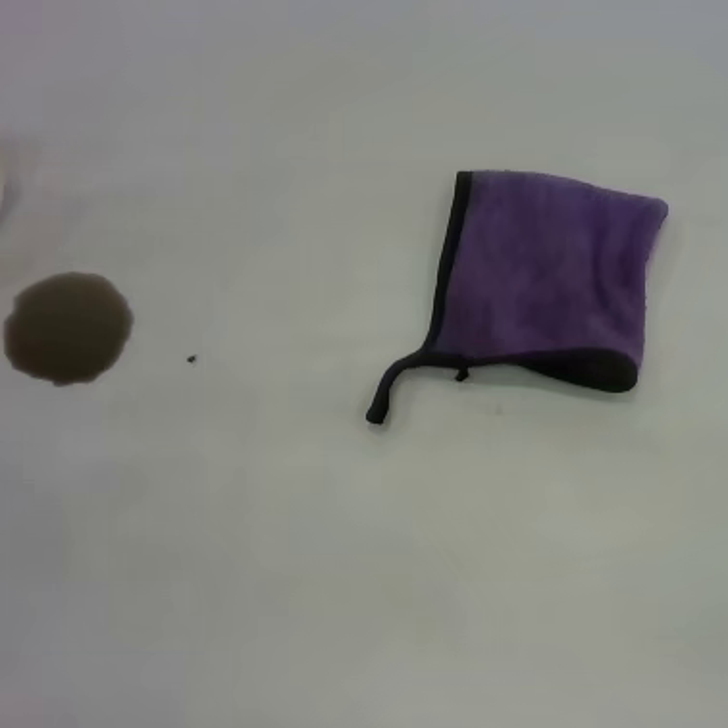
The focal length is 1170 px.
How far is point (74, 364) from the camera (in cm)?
56.3
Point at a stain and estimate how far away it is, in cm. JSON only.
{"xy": [68, 326], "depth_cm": 57.3}
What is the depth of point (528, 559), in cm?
52.0
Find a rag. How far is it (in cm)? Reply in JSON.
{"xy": [547, 287], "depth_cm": 57.7}
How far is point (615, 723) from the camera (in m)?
0.485
